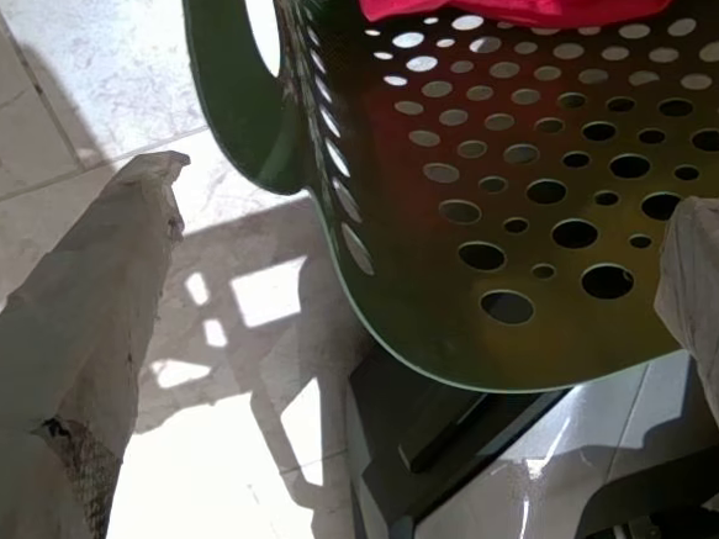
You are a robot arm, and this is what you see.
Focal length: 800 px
The depth of the wall seen at [669, 105] is 36.3 cm.
Measured from the camera, the surface at [53, 174] is 54.7 cm away.
The camera is separated from the surface at [57, 0] by 50.0 cm.
Straight-line distance, the surface at [57, 0] to the wall seen at [669, 105]: 37.4 cm.
The range from the camera to the surface at [654, 59] is 39.3 cm.
Straight-line distance, the surface at [667, 85] to the surface at [698, 175]: 6.9 cm.
